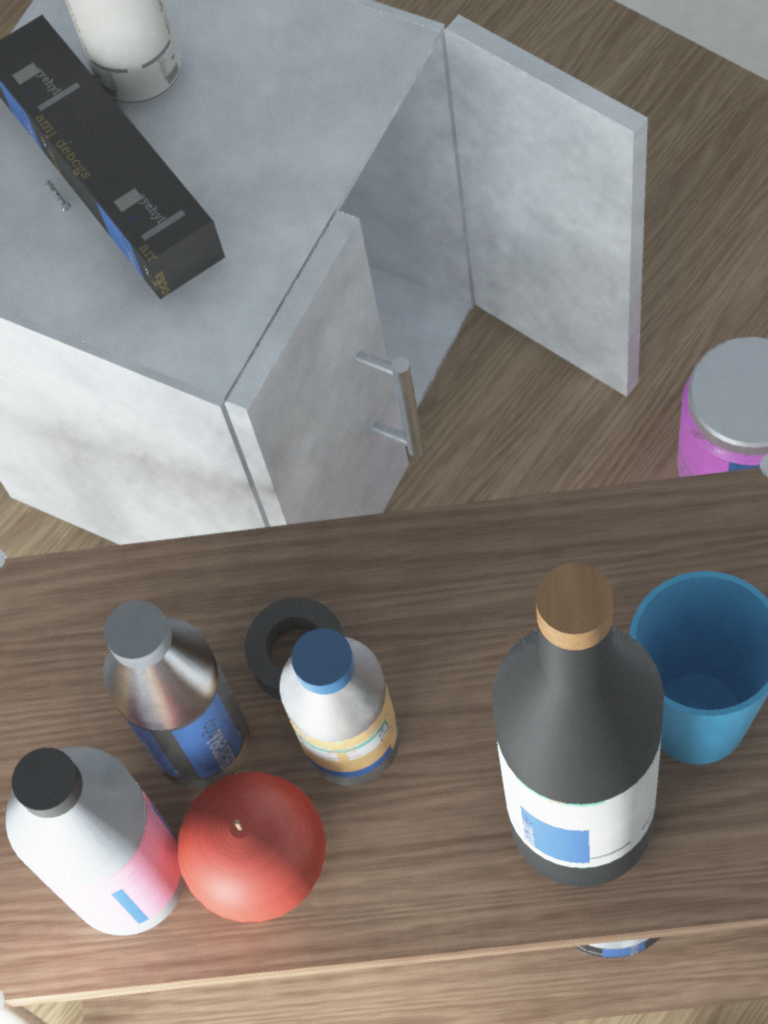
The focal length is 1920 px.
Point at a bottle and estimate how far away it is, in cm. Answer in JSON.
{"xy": [340, 707], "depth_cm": 94.9}
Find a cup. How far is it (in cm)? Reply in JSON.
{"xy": [706, 660], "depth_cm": 102.5}
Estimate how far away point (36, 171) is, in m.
1.121
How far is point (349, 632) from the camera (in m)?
1.076
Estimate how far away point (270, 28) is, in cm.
114.9
